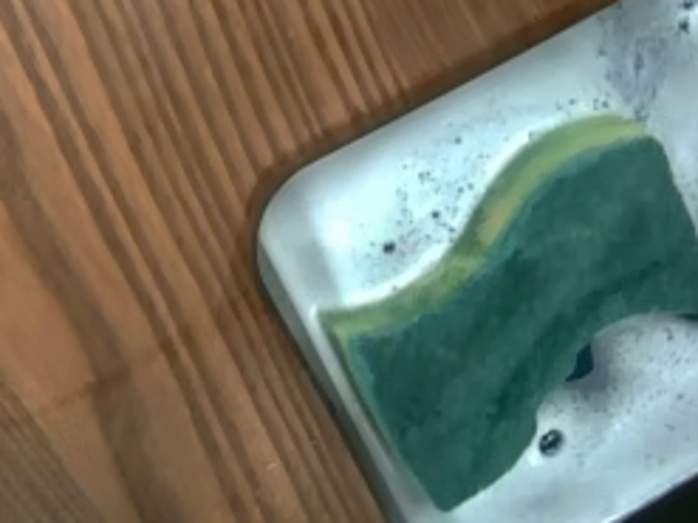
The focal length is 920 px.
Question: In three-dimensional space, how far apart are the sponge at pixel (543, 295) and the spot at pixel (464, 315)?
Answer: About 2.3 centimeters apart.

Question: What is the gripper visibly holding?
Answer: nothing visible

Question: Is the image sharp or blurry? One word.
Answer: blurry

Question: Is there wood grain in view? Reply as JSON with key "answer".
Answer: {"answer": "yes"}

